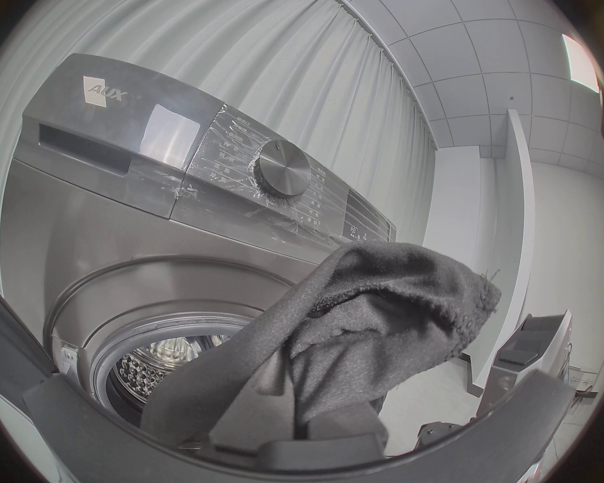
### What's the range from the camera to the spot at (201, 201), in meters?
Close to 0.130 meters.

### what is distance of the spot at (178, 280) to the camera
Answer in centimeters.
Approximately 14.0 centimeters.

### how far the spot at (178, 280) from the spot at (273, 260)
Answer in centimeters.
roughly 9.9 centimeters

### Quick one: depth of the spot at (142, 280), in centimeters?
It's about 11.9 centimeters away.

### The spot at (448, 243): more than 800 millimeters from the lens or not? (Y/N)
Y

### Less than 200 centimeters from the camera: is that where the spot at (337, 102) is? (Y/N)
Y

